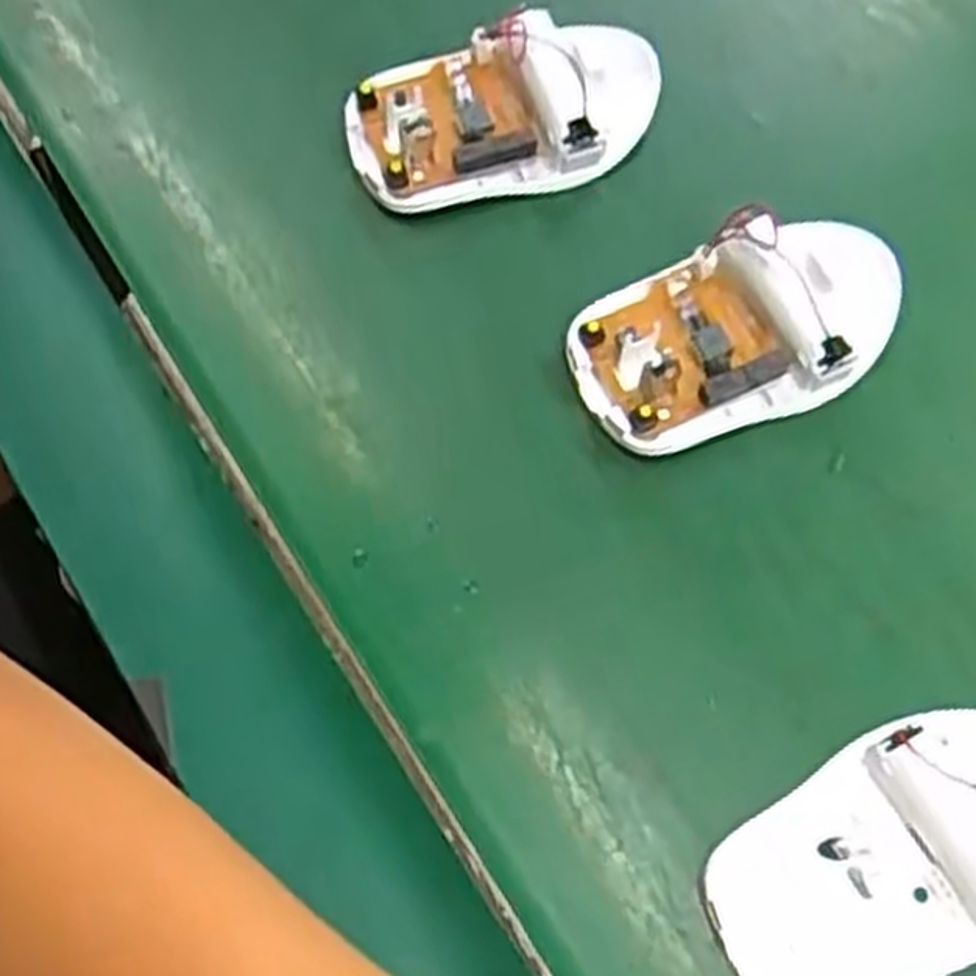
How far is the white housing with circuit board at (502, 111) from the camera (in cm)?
38.2
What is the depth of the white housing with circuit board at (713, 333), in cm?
35.7
